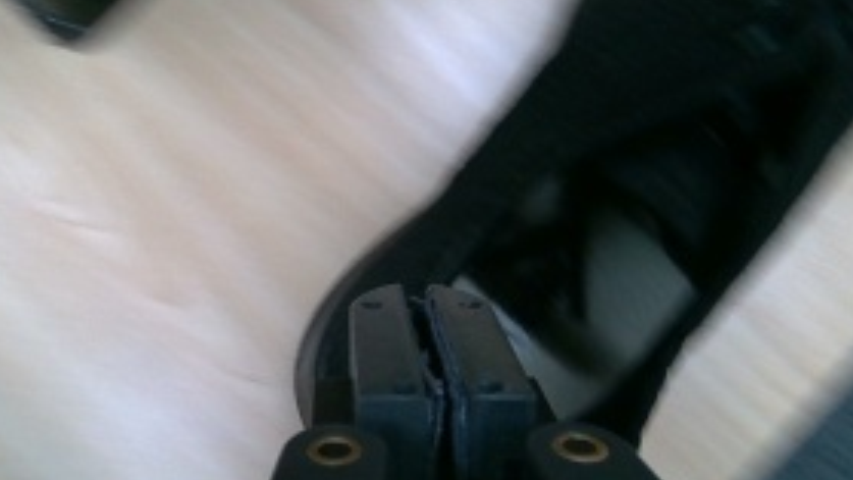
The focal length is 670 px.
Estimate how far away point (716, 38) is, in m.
0.226
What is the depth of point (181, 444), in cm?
22.0
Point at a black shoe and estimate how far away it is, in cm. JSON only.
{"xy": [616, 203], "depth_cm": 22.5}
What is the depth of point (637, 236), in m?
0.225
